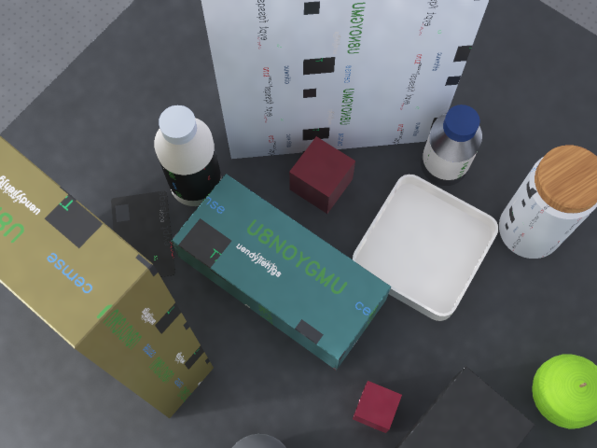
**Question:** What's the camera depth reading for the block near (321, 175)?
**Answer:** Maybe 74.5 cm.

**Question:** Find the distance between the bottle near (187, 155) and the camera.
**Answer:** Its depth is about 68.7 cm.

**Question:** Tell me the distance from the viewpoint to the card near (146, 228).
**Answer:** It's 77.3 cm away.

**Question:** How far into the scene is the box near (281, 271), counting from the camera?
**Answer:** The depth is 70.7 cm.

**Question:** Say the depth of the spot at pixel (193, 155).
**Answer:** Roughly 69.0 cm.

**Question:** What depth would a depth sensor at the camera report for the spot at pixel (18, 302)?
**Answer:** 75.0 cm from the camera.

